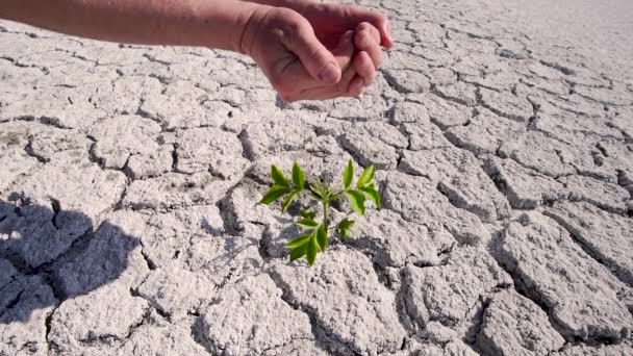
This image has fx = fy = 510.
From this vantage point, how far off is the surface at (39, 173)?
Approx. 587 mm.

i need the depth for the small sprout at (325, 200)
Approx. 546 mm.

What's the straight distance from the small sprout at (325, 200) over to the surface at (571, 212)?
Approx. 304 mm.

Which is the far one, the surface at (571, 212) or the surface at (606, 157)?
The surface at (606, 157).

Where along the depth axis is the surface at (445, 253), counting from the camera?
Approx. 546 mm.

